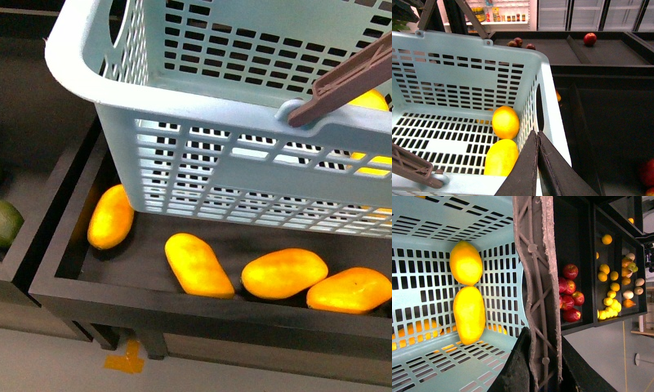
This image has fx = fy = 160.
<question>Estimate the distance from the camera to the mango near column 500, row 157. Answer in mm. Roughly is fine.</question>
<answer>approximately 307 mm</answer>
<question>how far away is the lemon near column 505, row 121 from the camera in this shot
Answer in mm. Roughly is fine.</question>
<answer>approximately 367 mm</answer>
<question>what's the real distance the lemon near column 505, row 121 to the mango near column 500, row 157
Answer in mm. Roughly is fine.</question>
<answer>approximately 84 mm</answer>
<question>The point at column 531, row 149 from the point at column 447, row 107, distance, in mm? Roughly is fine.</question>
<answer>approximately 401 mm</answer>
